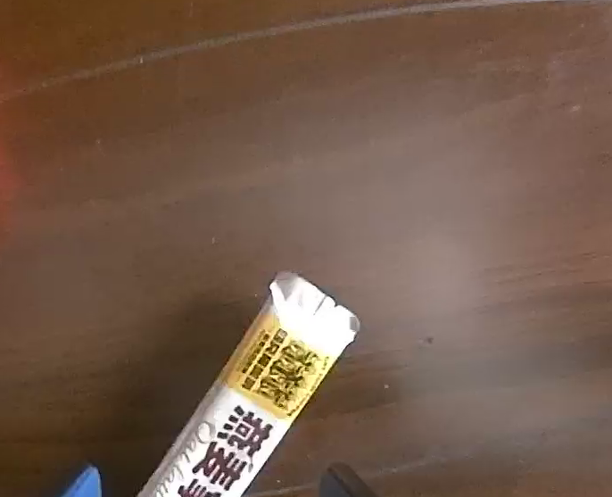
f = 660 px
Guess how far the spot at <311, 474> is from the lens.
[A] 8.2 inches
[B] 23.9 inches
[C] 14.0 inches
[A]
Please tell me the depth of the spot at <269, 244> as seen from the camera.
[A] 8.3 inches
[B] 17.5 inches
[A]
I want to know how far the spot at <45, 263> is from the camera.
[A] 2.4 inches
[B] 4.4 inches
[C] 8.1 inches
[C]
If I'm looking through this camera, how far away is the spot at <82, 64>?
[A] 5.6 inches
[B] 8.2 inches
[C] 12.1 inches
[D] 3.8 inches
[B]
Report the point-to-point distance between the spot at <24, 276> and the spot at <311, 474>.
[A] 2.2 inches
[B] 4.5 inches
[B]
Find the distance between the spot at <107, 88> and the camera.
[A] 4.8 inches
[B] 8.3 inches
[B]
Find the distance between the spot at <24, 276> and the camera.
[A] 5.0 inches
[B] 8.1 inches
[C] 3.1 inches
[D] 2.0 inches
[B]
